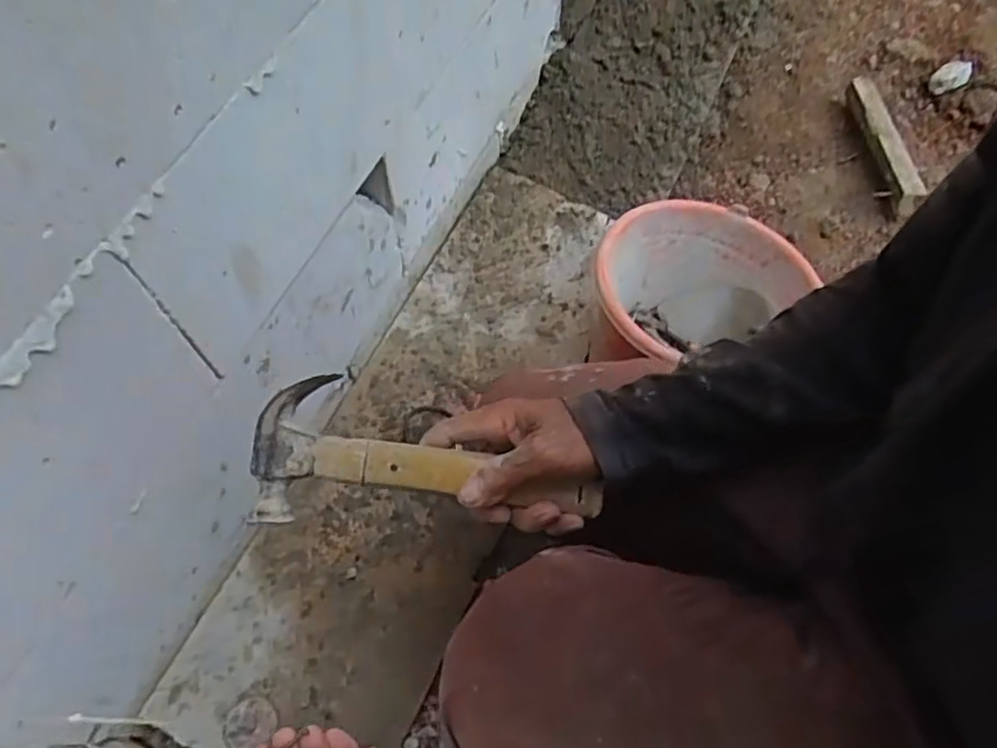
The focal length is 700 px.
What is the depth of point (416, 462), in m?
0.479
